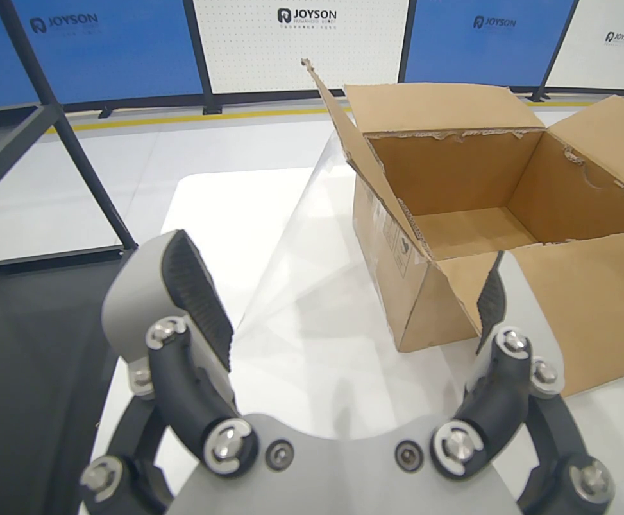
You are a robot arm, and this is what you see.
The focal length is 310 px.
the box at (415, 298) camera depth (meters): 0.28
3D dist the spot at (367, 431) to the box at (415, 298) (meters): 0.14
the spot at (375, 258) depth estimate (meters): 0.40
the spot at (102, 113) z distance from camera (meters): 2.39
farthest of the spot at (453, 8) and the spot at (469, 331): spot at (453, 8)
